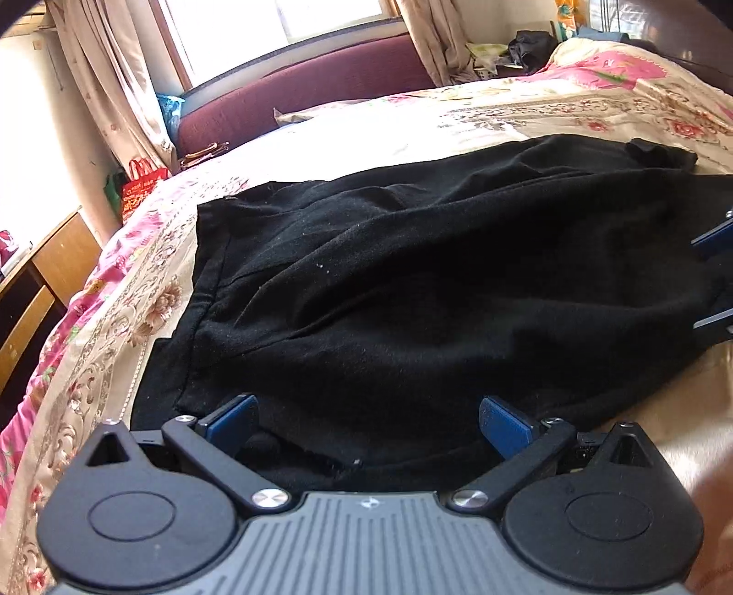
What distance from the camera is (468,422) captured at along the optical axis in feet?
0.476

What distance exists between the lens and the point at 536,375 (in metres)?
0.147

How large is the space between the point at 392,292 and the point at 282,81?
1.971 meters

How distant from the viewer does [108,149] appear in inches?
61.55

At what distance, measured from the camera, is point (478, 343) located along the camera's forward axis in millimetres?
165

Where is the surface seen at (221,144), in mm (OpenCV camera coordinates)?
(-822, -971, 1603)

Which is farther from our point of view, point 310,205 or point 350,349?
point 310,205

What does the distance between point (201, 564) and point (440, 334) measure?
0.521 ft

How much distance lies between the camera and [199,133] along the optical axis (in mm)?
1625

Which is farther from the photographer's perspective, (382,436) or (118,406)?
(118,406)

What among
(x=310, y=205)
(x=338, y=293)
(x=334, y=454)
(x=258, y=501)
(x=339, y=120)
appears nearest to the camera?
(x=258, y=501)

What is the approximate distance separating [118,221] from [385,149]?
80.26 inches

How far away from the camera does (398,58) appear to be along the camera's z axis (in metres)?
1.557

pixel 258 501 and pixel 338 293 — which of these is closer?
pixel 258 501

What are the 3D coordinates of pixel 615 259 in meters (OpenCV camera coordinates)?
(0.166, -0.039, 0.184)

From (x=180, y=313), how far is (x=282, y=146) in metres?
0.642

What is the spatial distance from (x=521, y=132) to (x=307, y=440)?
556 mm

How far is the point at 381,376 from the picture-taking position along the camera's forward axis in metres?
0.167

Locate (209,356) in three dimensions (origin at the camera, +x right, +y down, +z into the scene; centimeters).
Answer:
(-10.8, 2.6, 21.3)

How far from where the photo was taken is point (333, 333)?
0.636 ft

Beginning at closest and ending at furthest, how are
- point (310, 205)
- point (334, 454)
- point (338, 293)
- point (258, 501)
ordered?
point (258, 501) < point (334, 454) < point (338, 293) < point (310, 205)

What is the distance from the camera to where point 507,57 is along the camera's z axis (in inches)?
53.64

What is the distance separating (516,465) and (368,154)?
54.3cm
